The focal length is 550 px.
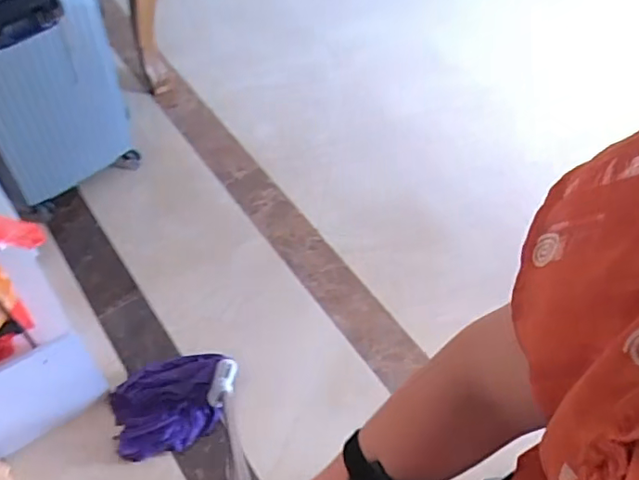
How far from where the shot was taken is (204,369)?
1.343 meters

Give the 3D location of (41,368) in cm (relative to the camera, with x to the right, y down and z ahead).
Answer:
(-58.1, 26.6, 105.7)

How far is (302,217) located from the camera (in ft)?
5.959

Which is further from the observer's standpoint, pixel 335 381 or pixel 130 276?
pixel 130 276

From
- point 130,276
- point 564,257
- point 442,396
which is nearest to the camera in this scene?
point 564,257

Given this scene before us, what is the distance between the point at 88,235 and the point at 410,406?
1520mm

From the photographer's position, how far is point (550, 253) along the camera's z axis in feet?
0.937

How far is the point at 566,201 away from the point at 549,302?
0.048m

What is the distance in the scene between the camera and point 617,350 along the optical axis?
22.5cm

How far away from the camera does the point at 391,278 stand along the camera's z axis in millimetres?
1765

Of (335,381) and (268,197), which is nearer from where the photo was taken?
(335,381)

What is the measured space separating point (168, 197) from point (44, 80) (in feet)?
1.709

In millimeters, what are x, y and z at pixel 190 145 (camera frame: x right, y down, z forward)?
(-472, -339, 1978)

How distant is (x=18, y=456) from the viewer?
1178mm

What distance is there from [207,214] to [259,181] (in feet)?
0.911

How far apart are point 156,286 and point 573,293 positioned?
4.780 feet

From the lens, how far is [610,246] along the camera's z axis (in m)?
0.249

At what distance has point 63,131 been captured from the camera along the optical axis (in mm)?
1606

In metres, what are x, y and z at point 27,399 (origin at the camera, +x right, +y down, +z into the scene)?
(-0.637, 0.346, 1.092)

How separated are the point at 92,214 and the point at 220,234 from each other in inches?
17.16

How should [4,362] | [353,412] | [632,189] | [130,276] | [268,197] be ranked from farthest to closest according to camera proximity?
1. [268,197]
2. [130,276]
3. [353,412]
4. [4,362]
5. [632,189]

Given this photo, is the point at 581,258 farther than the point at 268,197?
No

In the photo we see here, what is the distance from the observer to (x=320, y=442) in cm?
134.0
